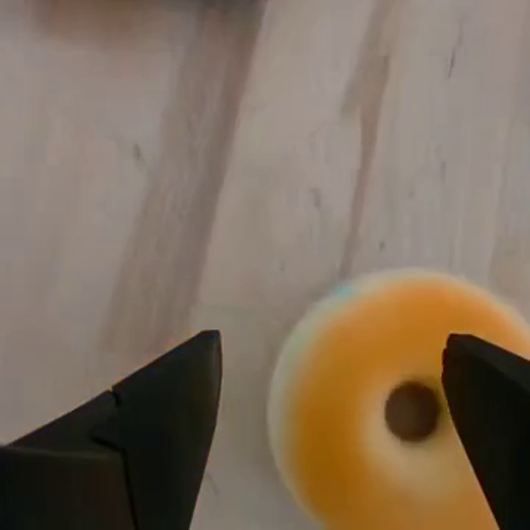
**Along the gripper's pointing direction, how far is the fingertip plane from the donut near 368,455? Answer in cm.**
1.0 cm.

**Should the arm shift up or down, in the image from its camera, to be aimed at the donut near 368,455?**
Down.

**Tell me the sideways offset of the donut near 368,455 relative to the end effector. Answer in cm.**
Right: 1.3 cm.

